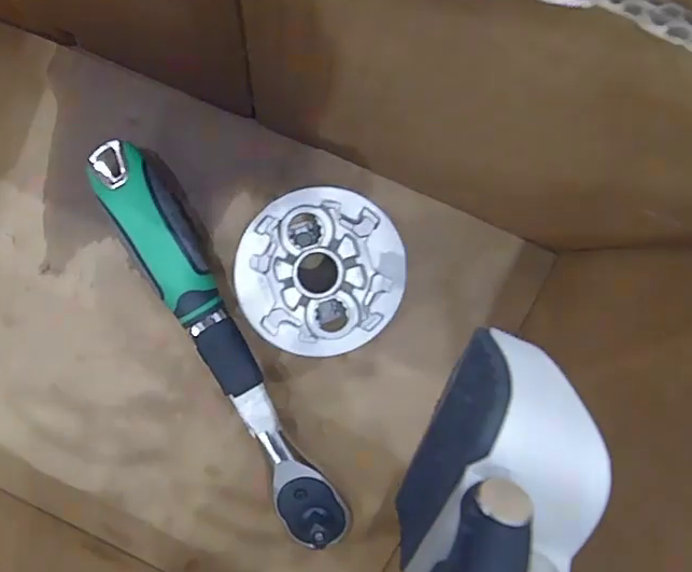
measured distance the green-handled ratchet wrench located at (173, 264) to the round metal disc located at (320, 273): 7.0 cm
the green-handled ratchet wrench located at (173, 264) depth value: 21.2 cm
3D distance between the surface at (519, 332) and the surface at (451, 170): 8.9 cm
the surface at (665, 154) to the surface at (62, 250) dist: 22.5 cm
viewer distance to the surface at (665, 154): 12.6 cm
